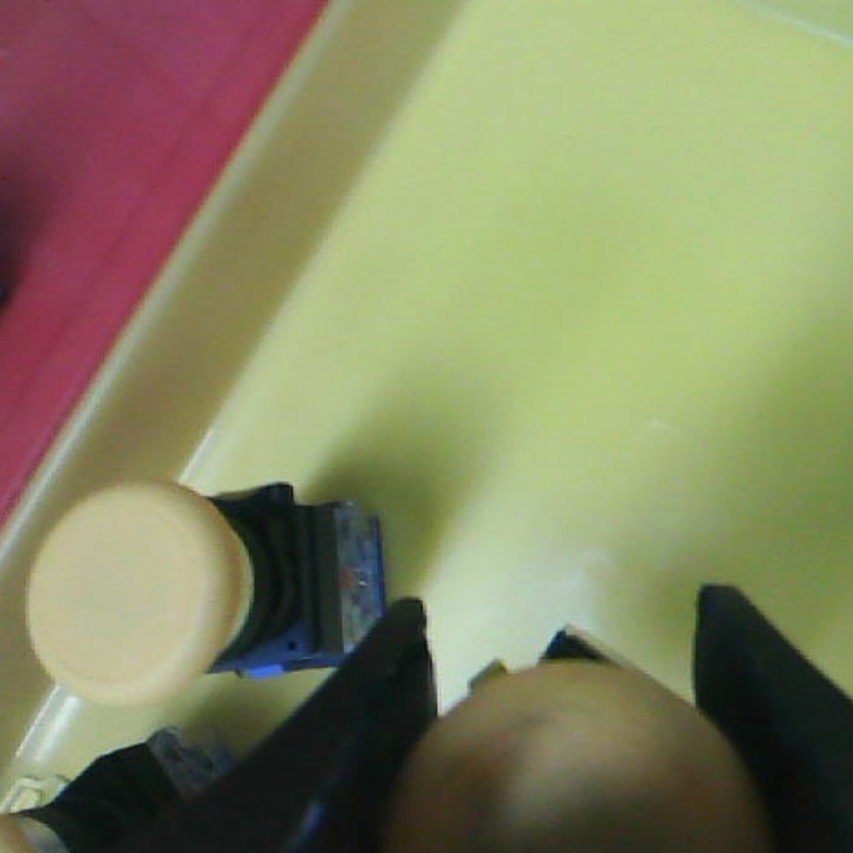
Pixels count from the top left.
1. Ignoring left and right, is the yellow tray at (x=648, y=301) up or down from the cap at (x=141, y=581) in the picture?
up
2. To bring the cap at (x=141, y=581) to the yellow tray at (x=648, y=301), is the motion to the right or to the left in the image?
right
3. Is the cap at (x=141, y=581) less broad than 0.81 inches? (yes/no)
no
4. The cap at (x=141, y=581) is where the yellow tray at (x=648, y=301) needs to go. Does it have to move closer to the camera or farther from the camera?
closer
